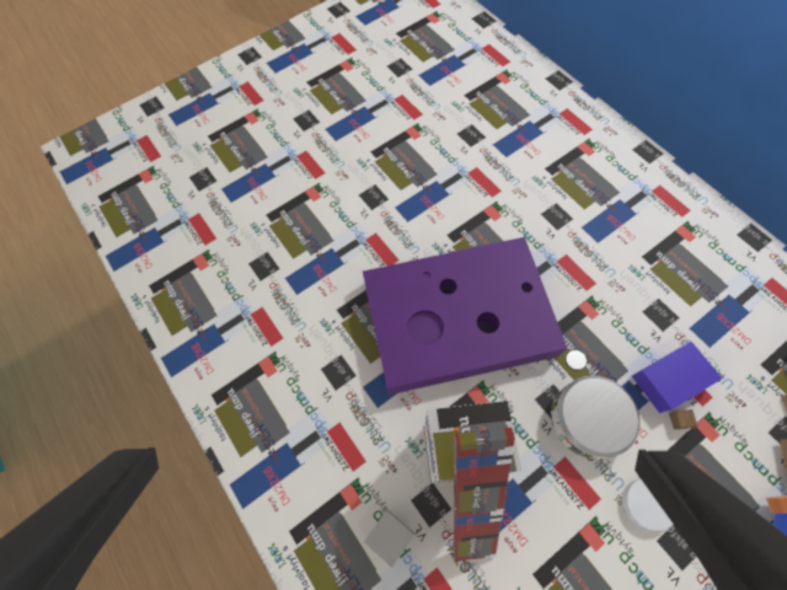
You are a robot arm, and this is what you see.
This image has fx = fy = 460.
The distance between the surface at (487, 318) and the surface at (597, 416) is 16 cm.
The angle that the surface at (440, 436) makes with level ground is 0 degrees.
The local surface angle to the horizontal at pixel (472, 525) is 63 degrees.
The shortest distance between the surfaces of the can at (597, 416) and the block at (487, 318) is 3 cm.
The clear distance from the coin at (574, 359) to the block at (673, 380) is 5 cm.
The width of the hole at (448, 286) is 2 cm.
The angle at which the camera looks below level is 67 degrees.
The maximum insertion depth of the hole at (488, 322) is 3 cm.
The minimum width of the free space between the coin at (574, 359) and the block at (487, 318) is 1 cm.
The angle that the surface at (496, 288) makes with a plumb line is 90 degrees.
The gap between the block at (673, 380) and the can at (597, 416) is 3 cm.
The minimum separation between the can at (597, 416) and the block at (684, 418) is 5 cm.
